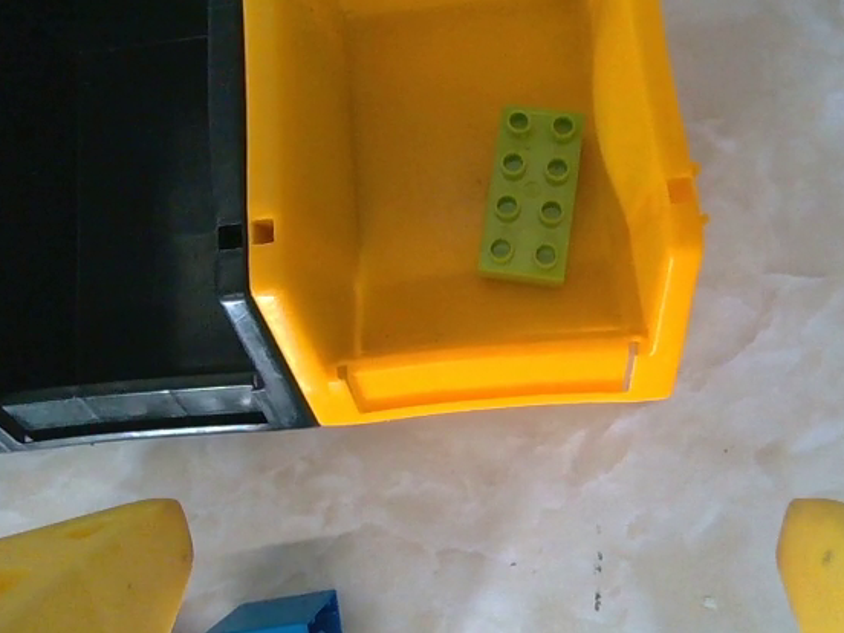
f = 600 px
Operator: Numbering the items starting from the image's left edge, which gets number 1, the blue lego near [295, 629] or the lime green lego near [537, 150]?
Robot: the blue lego
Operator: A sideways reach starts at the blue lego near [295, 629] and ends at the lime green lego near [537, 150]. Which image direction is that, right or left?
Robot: right
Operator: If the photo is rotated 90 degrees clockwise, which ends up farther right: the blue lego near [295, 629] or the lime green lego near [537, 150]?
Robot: the lime green lego
